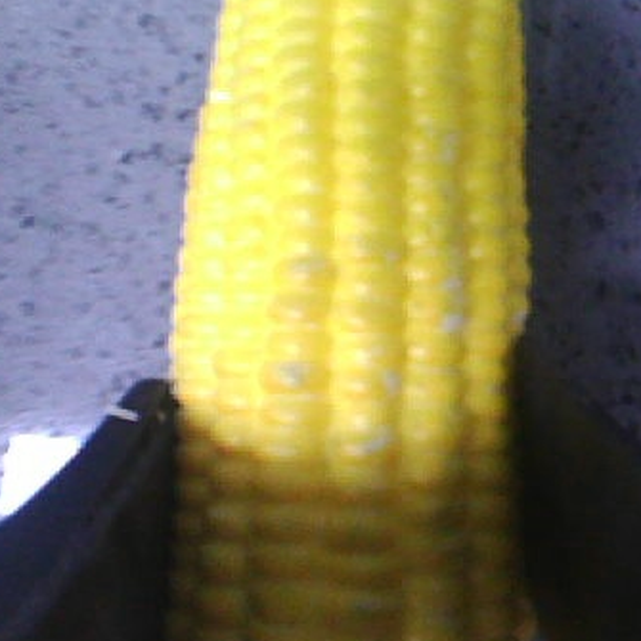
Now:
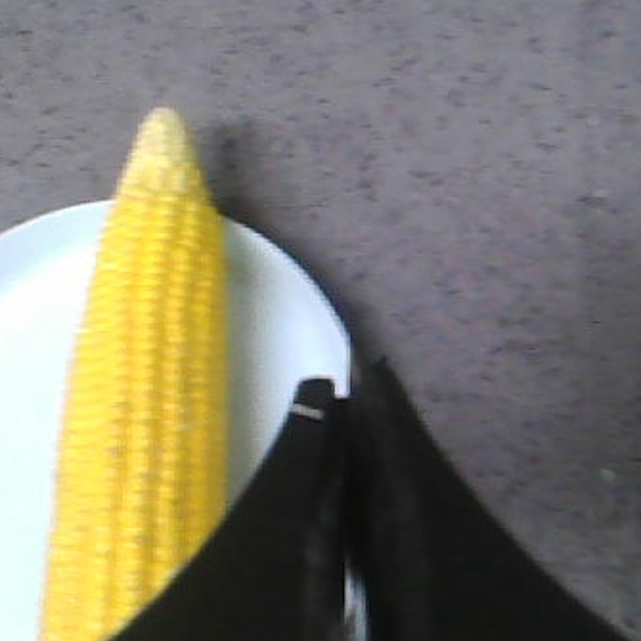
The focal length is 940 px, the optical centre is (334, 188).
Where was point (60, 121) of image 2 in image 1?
out of view
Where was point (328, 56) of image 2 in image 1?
out of view
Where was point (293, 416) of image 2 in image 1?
on the gripper
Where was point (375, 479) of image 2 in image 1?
on the gripper
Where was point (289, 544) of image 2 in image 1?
on the gripper
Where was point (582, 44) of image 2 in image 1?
out of view
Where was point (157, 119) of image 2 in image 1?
out of view
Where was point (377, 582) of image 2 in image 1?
on the gripper
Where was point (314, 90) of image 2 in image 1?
out of view
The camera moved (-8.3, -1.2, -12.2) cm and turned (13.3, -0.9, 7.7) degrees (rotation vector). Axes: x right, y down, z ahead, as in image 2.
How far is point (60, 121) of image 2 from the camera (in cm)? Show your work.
Same point in image 1: out of view, so can't triangulate
Estimated depth: about 36.1 cm
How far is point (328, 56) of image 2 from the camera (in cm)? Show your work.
Same point in image 1: out of view, so can't triangulate
Estimated depth: about 34.4 cm
